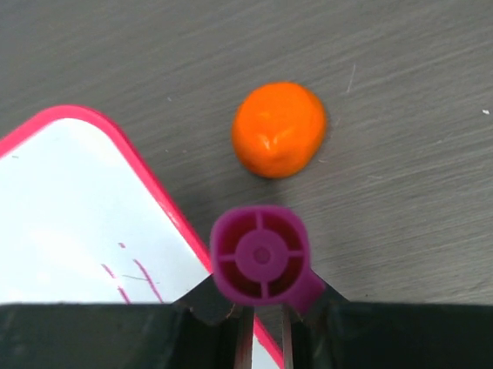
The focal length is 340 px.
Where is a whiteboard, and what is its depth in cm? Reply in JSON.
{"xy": [91, 230], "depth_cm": 17.5}
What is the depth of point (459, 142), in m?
0.279
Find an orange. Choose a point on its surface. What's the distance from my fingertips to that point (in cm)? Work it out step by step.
Where the fingertips would meet: at (268, 249), depth: about 14.9 cm
Orange: at (278, 130), depth: about 26.4 cm
Forward = object depth - fingertip depth = 26.4 - 14.9 = 11.5 cm
Right of the fingertips: about 0.5 cm
Down from the fingertips: about -7.8 cm
Distance = sqrt(forward^2 + right^2 + down^2) = sqrt(11.5^2 + 0.5^2 + (-7.8)^2) = 13.9 cm
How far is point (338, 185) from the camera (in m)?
0.302
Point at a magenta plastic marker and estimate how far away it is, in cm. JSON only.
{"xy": [260, 248], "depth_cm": 6.4}
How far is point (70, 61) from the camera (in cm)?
41.2
